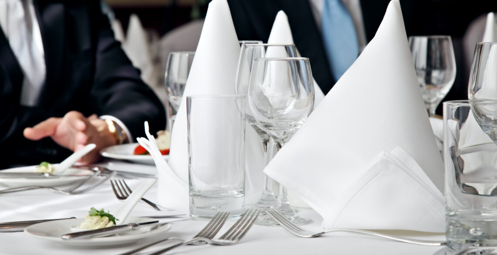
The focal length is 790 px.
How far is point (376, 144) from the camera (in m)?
0.93
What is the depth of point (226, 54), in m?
1.08
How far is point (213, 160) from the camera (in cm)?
96.7
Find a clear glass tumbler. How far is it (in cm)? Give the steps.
Position in the image: (216, 154)
Opposite edges: (216, 96), (216, 212)
Size in the image = 212 - 96 = 116 px
Real size: about 14.3 cm
Depth = focal length * real size / size in the image = 790 * 14.3 / 116 = 97.4 cm
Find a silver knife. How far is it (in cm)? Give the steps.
Position in the image: (106, 230)
Opposite edges: (60, 237), (158, 222)
Size in the image = sqrt((158 - 60)^2 + (237 - 222)^2) = 99 px
Real size: about 10.7 cm
Depth = focal length * real size / size in the image = 790 * 10.7 / 99 = 85.4 cm
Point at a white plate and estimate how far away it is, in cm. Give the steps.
Position in the image: (94, 242)
Opposite edges: (24, 232), (167, 230)
Size in the image = sqrt((167 - 24)^2 + (232 - 230)^2) = 143 px
Real size: about 15.8 cm
Depth = focal length * real size / size in the image = 790 * 15.8 / 143 = 87.3 cm
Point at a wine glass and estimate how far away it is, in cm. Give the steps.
Position in the image: (280, 108)
Opposite edges: (274, 223), (279, 57)
Size in the image = sqrt((279 - 274)^2 + (223 - 57)^2) = 166 px
Real size: about 20.0 cm
Depth = focal length * real size / size in the image = 790 * 20.0 / 166 = 95.2 cm
